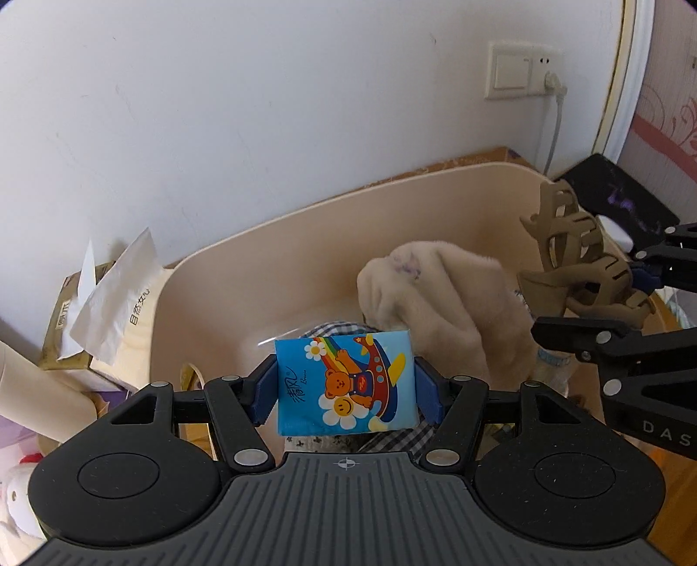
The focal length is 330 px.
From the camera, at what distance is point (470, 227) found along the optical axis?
0.23 meters

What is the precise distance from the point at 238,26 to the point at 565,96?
1.414 ft

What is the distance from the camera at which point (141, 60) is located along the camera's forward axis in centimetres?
18.9

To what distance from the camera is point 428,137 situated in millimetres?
349

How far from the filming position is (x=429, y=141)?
1.157ft

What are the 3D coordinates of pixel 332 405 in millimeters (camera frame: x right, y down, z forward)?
(-6, 46, 120)

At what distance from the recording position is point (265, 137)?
0.30 metres

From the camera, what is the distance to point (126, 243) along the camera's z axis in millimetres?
329

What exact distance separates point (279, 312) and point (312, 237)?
0.07 m

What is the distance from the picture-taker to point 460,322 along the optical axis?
0.16 m

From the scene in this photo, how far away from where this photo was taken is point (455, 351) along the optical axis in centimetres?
16.0

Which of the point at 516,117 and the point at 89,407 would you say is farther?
the point at 516,117

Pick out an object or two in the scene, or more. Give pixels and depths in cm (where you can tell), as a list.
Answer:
- white wall [218,109]: 25.7 cm
- clip [575,257]
- beige bin [262,244]: 20.4 cm
- cream fuzzy cloth [440,305]
- blue tissue pack [344,383]: 12.2 cm

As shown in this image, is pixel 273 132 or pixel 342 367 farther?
pixel 273 132

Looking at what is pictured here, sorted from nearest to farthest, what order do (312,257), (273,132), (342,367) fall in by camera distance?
(342,367)
(312,257)
(273,132)

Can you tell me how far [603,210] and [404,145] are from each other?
0.38 metres

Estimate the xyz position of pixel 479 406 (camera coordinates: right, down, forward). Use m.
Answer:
(0.036, 0.033, 0.079)

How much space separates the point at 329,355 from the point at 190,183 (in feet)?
0.92
